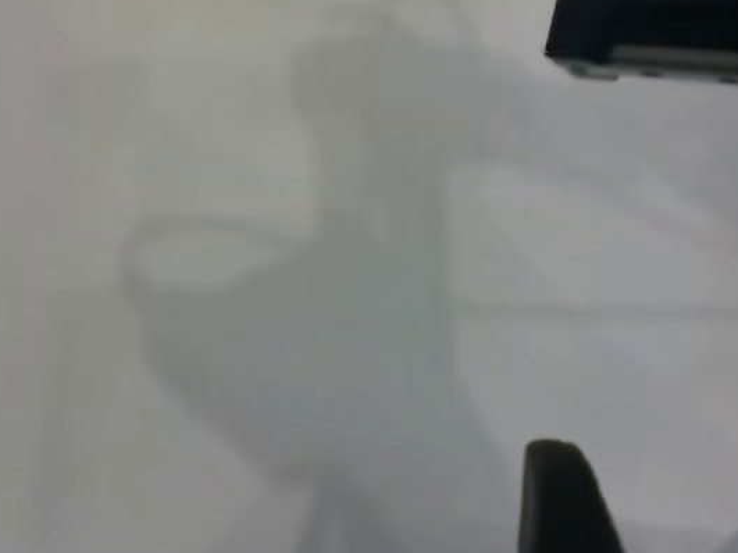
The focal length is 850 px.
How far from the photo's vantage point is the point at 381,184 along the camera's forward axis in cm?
36.6

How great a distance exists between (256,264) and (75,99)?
97 mm

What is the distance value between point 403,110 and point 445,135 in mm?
22

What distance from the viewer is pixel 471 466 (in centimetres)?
33.2

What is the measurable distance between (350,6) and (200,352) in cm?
18.2

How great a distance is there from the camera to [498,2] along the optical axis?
0.43m

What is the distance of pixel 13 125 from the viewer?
0.33 meters

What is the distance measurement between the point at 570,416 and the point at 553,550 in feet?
0.89

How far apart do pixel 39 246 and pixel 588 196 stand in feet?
0.79

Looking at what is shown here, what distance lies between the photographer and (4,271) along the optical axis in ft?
1.00

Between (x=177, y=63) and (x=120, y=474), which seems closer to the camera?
(x=120, y=474)

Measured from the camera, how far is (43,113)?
1.109ft

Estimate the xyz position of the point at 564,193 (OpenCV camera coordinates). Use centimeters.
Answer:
(9.1, -3.9, 39.7)

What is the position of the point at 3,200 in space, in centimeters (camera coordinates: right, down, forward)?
(-13.2, -2.7, 31.6)

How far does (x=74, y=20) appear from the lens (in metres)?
0.36

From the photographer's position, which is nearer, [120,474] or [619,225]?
[120,474]

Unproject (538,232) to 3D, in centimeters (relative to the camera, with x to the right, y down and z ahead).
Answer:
(7.7, -2.0, 38.4)

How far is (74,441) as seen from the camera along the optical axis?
289 millimetres

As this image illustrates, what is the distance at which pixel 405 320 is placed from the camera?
347 millimetres

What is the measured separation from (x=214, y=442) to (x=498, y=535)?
11.6cm
